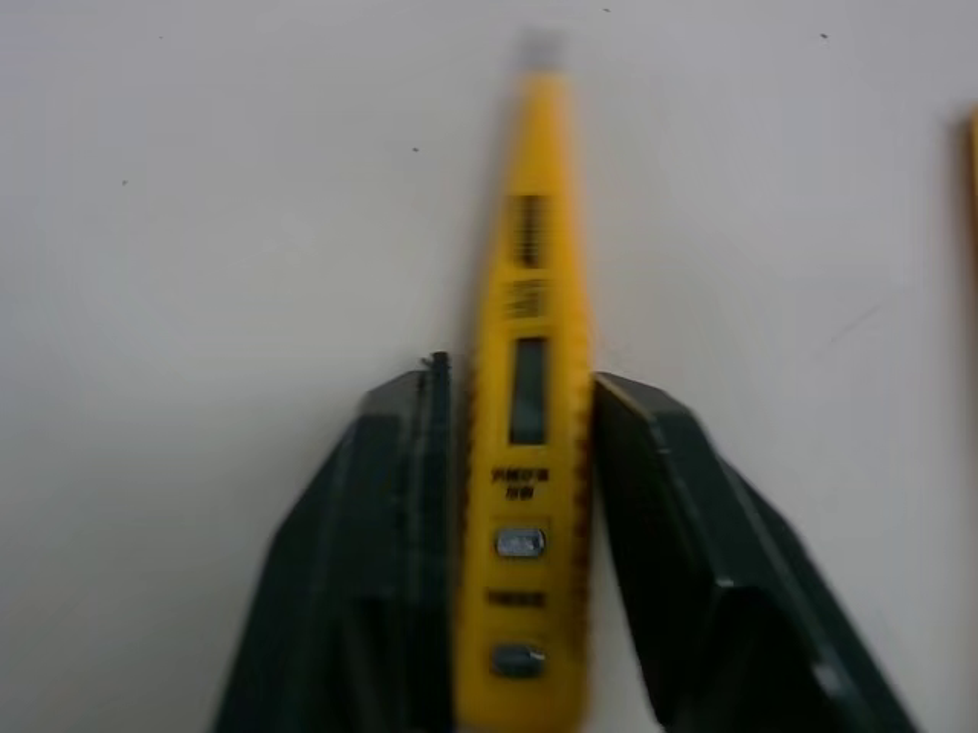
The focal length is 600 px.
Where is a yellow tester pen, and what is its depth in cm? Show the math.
Pixel: (527, 458)
Endpoints: (468, 399), (591, 401)
Size in the image = sqrt((591 - 468)**2 + (401 - 399)**2) = 123 px
Real size ~ 1.9 cm
Depth = focal length * real size / size in the image = 600 * 1.9 / 123 = 9.3 cm
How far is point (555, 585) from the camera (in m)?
0.082
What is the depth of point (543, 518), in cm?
8.3
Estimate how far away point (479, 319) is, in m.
0.096
